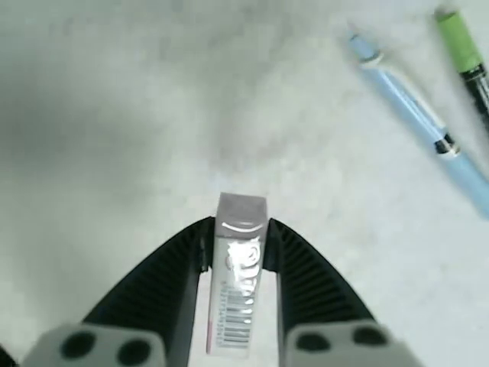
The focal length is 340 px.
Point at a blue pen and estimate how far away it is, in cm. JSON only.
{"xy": [413, 114], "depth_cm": 16.5}
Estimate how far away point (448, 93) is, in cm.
16.3
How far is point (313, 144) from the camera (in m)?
0.174
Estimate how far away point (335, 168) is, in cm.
17.9
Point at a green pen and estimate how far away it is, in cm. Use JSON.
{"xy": [461, 42], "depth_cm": 15.0}
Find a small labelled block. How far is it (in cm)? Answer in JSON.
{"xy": [236, 284], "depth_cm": 13.0}
